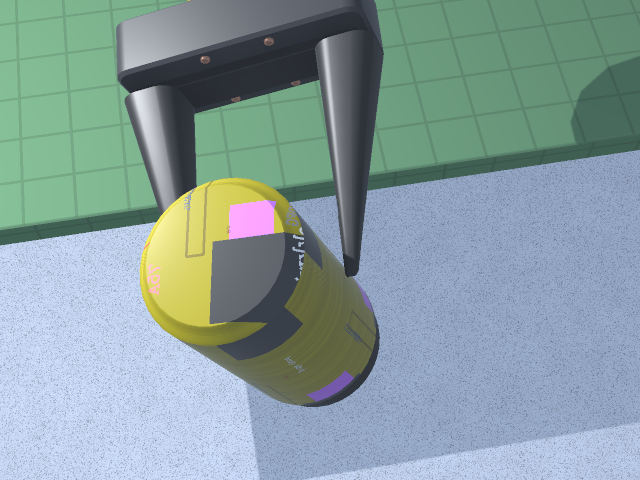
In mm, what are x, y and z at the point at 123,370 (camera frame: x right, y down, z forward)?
(-306, 204, 1560)

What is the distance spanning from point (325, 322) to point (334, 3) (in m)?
0.157

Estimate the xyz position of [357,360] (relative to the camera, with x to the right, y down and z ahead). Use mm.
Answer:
(18, 57, 474)

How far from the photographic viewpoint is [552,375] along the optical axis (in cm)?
155.1

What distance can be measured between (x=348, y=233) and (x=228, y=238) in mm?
74

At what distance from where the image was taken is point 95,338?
158.5 centimetres

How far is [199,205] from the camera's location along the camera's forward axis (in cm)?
41.1

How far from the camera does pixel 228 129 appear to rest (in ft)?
2.969

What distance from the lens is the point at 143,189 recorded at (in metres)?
0.876

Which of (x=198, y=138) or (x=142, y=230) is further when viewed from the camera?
(x=142, y=230)

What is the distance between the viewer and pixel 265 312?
38.7 centimetres

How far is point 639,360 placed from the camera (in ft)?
5.123

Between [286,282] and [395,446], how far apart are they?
1.156m

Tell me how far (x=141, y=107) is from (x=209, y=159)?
385mm

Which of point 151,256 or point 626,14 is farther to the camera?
point 626,14

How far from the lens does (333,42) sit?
1.580 ft

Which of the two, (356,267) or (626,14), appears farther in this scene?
(626,14)
